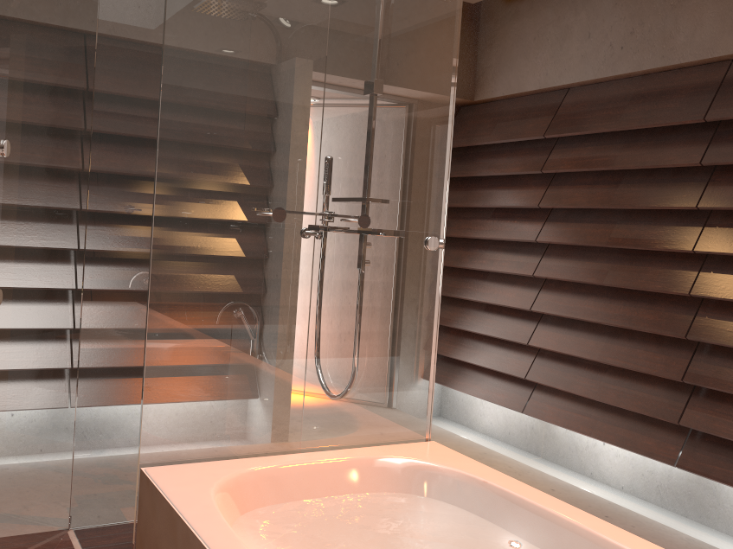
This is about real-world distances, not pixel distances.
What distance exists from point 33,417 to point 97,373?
1.61ft

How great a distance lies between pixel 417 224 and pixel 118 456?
142 centimetres

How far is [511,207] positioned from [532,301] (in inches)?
22.1

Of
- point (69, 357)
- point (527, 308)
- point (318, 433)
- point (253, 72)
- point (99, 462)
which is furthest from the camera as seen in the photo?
point (527, 308)

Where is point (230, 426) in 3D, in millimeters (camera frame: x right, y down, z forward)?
(-364, 407, 2058)

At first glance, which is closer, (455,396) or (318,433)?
(318,433)

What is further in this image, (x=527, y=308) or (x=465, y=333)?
(x=465, y=333)

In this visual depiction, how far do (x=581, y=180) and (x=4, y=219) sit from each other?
9.66ft

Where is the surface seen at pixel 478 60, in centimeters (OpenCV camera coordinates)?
(70, -135, 479)

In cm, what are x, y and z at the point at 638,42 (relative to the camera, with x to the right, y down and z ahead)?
(132, -113, 372)

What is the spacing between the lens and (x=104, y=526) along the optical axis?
278 cm

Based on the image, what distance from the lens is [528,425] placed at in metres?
4.45

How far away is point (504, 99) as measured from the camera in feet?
15.4

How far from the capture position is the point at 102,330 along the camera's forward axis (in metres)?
2.73

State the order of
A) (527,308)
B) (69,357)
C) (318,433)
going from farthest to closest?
1. (527,308)
2. (69,357)
3. (318,433)

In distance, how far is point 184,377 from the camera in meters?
1.98

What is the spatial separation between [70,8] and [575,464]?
10.7 ft

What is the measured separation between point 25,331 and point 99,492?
901 mm

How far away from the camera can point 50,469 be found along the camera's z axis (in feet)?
8.05

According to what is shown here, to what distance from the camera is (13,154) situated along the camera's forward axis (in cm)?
194

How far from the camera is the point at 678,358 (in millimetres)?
3447

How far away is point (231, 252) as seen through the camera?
202cm

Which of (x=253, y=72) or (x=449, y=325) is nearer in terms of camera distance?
(x=253, y=72)
